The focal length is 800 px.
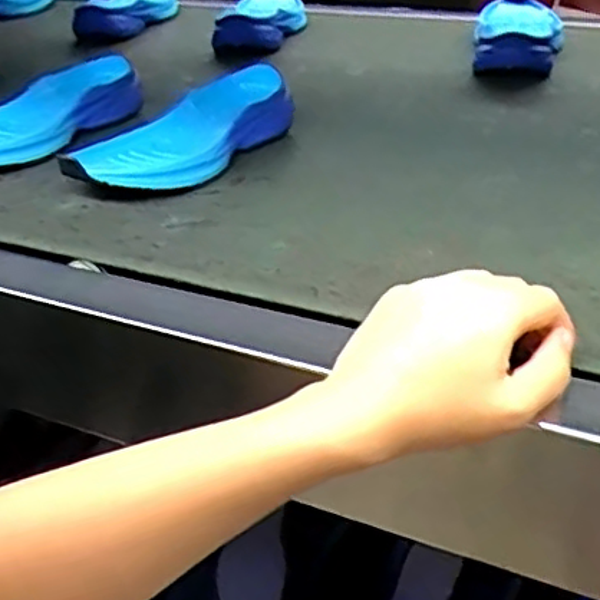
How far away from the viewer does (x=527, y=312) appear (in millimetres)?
353

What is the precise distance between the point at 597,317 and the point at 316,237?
175 millimetres

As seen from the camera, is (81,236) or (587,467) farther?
(587,467)

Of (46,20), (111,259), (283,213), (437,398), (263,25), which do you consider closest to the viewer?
(437,398)

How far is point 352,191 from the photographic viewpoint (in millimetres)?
587

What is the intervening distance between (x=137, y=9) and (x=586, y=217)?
60.8 centimetres

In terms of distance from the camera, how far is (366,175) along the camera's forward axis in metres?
0.60

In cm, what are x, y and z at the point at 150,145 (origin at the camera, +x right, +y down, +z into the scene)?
(-10.8, -11.1, 57.6)

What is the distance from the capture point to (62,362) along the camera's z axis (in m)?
0.50

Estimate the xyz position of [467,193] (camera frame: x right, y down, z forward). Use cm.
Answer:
(11.4, -7.3, 55.9)

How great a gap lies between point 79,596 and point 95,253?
24.2 cm

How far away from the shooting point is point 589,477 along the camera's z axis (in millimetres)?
693

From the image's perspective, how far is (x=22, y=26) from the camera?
1.03m

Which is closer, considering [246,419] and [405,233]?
[246,419]

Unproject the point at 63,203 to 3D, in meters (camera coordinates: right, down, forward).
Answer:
(-0.168, -0.069, 0.565)

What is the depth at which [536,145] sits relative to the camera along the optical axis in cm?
64.1

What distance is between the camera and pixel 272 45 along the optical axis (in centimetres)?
84.2

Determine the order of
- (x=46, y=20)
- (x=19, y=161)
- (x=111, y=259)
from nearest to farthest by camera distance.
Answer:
(x=111, y=259)
(x=19, y=161)
(x=46, y=20)

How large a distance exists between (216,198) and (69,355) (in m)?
0.15

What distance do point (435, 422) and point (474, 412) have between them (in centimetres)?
1.6

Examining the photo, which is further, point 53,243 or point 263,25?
point 263,25

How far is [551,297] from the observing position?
0.36 meters

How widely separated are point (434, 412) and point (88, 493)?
0.15m
